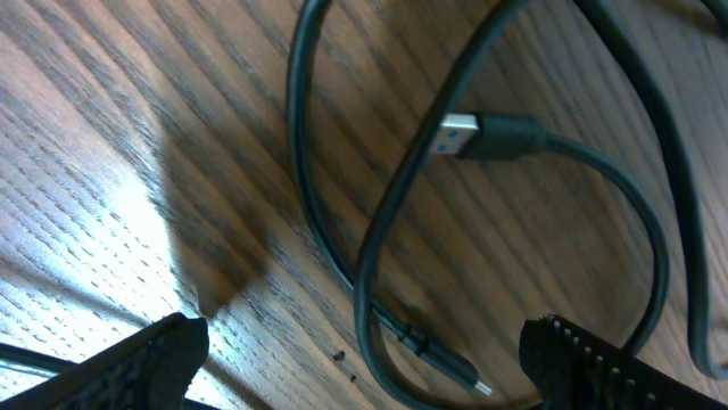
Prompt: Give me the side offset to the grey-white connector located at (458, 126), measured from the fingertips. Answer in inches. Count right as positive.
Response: 1.0

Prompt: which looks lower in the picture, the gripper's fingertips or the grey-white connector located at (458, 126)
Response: the gripper's fingertips

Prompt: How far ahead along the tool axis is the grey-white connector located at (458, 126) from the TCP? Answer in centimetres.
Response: 2.8

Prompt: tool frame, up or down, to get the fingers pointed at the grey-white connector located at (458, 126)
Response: up

